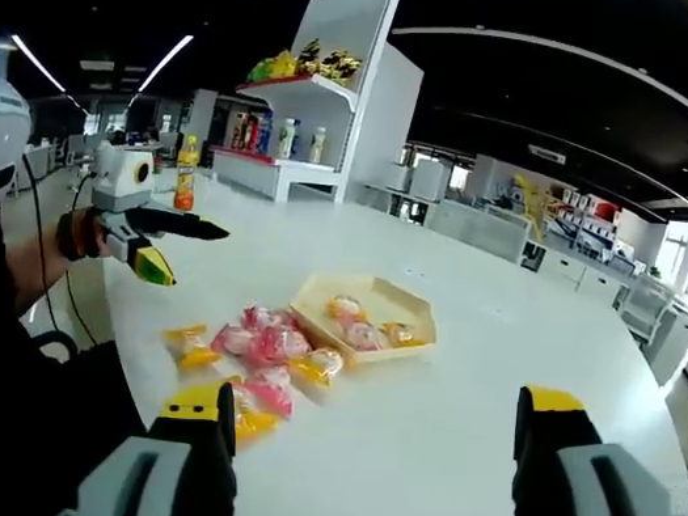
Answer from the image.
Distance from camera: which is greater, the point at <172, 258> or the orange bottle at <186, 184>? The orange bottle at <186, 184>
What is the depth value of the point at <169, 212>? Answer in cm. 30.4 centimeters
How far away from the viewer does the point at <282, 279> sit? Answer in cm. 47.7 centimeters
